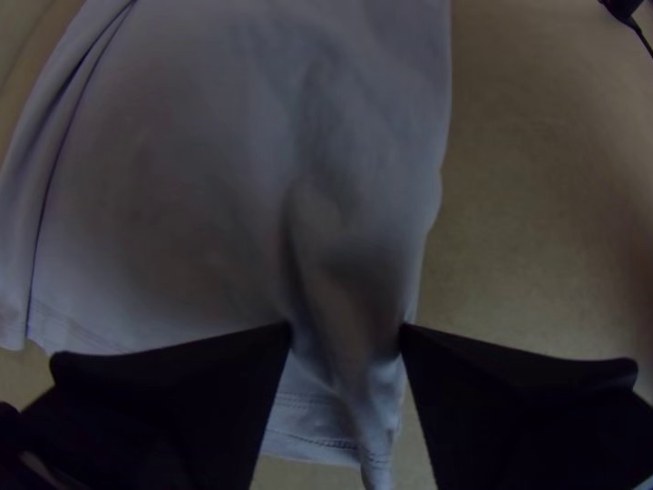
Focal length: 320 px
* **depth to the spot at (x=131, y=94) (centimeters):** 15
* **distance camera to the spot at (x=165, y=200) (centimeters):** 13
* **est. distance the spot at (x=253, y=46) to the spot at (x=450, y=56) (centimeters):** 11
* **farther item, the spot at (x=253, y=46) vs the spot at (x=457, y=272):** spot at (x=253, y=46)
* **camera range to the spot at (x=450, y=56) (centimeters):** 14
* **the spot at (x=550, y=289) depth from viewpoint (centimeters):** 11
